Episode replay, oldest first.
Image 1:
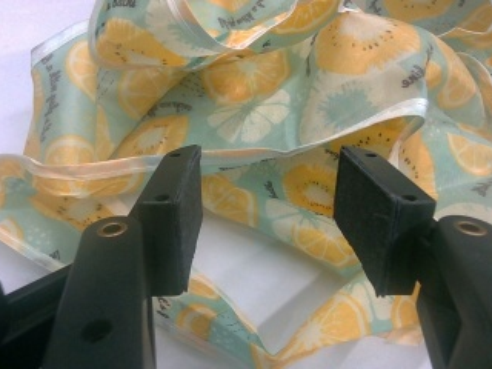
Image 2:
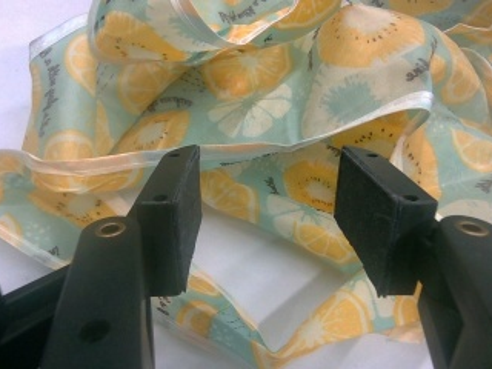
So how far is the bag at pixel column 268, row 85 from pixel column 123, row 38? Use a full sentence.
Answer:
The 3D distance between the bag at pixel column 268, row 85 and pixel column 123, row 38 comes to 6.8 centimeters.
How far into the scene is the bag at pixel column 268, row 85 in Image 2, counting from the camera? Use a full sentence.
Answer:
The distance from the camera to the bag at pixel column 268, row 85 in Image 2 is 16.3 centimeters.
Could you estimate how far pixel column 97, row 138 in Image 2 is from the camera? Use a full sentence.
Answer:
Pixel column 97, row 138 in Image 2 sits 14.5 centimeters from the camera.
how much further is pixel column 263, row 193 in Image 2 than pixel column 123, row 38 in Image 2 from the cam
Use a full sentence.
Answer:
How much farther pixel column 263, row 193 in Image 2 is than pixel column 123, row 38 in Image 2 from the camera: 2.4 centimeters.
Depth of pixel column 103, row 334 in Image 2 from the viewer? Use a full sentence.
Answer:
The camera depth at pixel column 103, row 334 in Image 2 is 5.3 centimeters.
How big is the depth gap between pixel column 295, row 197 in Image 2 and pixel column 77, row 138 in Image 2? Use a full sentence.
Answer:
Relative to pixel column 77, row 138 in Image 2, pixel column 295, row 197 in Image 2 is further back by 5.1 centimeters.
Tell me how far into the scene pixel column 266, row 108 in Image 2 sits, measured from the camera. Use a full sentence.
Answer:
The depth of pixel column 266, row 108 in Image 2 is 14.4 centimeters.
